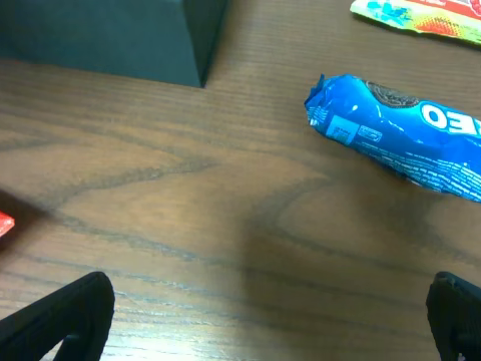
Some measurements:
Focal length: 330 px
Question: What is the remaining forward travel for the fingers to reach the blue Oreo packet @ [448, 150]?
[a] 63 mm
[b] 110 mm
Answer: [b] 110 mm

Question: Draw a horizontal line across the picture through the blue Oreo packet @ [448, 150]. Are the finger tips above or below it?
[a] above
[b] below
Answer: [b] below

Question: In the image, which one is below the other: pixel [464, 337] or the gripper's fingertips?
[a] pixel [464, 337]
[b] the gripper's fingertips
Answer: [a] pixel [464, 337]

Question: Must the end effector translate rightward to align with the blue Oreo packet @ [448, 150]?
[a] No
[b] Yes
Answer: [b] Yes

